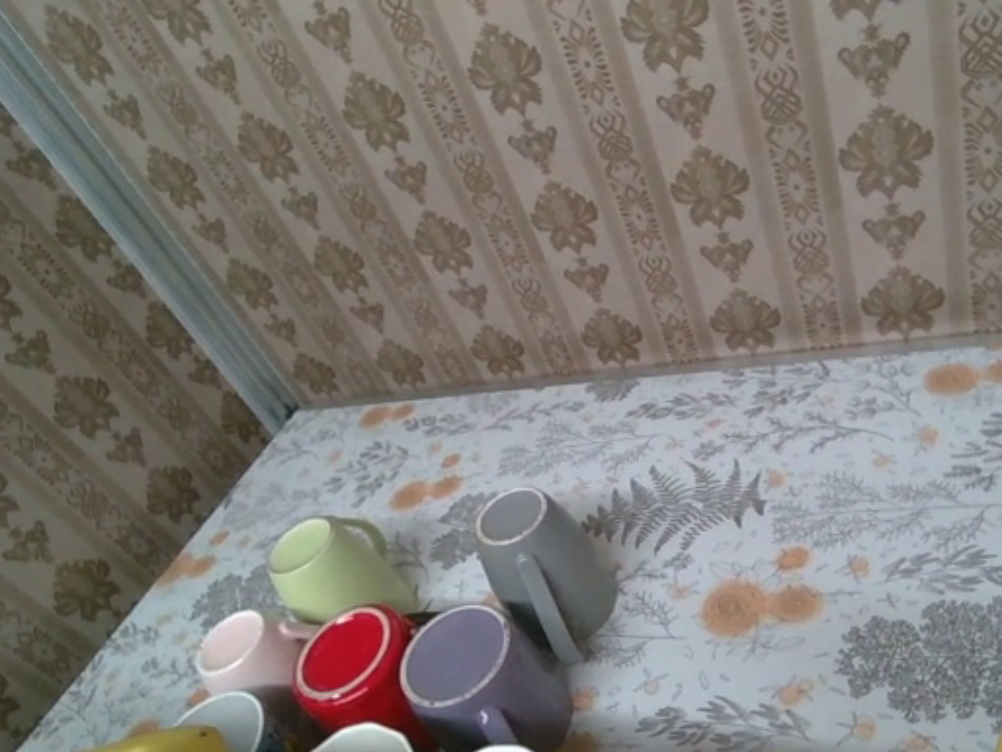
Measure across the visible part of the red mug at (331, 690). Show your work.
Actual span ~ 6.9 cm
Opposite edges: (295, 697), (398, 678)
Span in pixels = sqrt((398 - 295)**2 + (697 - 678)**2) = 105 px
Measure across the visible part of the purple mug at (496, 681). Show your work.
Actual span ~ 7.9 cm
Opposite edges: (438, 740), (533, 645)
Span in pixels = sqrt((533 - 438)**2 + (740 - 645)**2) = 134 px
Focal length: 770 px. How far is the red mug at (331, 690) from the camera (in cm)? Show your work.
Distance from the camera = focal length * actual span / span in pixels = 770 * 6.9 / 105 = 50.6 cm
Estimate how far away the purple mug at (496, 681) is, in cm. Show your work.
Distance from the camera = focal length * actual span / span in pixels = 770 * 7.9 / 134 = 45.4 cm
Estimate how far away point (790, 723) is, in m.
0.449
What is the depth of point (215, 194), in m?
0.811
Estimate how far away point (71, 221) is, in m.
0.804
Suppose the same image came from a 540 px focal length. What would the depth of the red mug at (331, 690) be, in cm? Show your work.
Distance from the camera = focal length * actual span / span in pixels = 540 * 6.9 / 105 = 35.5 cm
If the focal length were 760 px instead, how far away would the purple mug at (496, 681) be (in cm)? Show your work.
Distance from the camera = focal length * actual span / span in pixels = 760 * 7.9 / 134 = 44.8 cm
